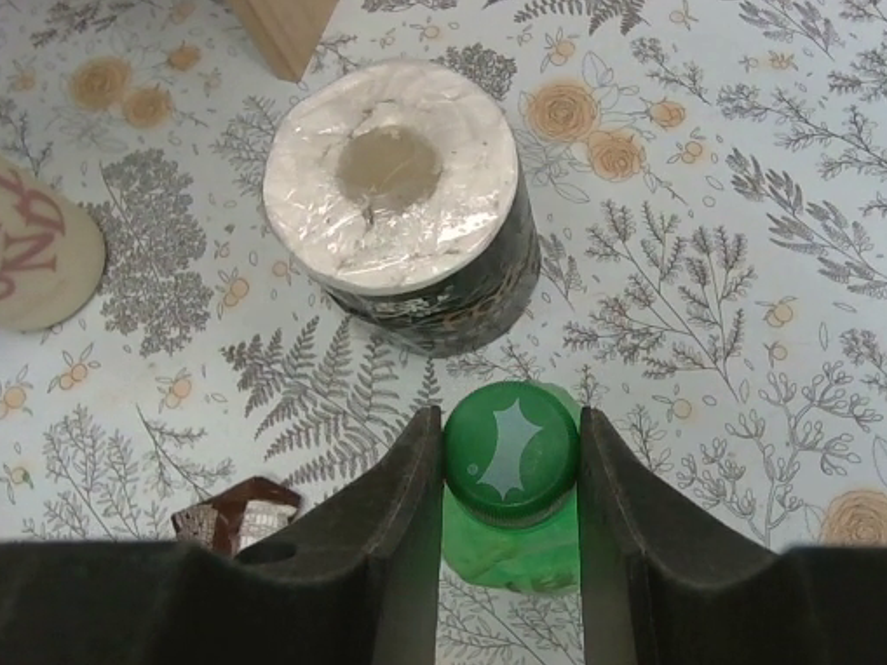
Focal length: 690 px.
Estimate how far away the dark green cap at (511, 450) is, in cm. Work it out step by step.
Real span: about 2.8 cm
Opposite edges: (511, 382), (511, 523)
Span in pixels = 523 - 382 = 141 px
Depth = focal length * real span / span in pixels = 690 * 2.8 / 141 = 13.7 cm
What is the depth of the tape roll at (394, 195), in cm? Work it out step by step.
Real span: about 8.8 cm
Opposite edges: (304, 265), (516, 159)
Span in pixels = sqrt((516 - 304)^2 + (265 - 159)^2) = 237 px
Depth = focal length * real span / span in pixels = 690 * 8.8 / 237 = 25.6 cm
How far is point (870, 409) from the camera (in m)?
0.315
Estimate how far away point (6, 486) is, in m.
0.346
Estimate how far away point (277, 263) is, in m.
0.369
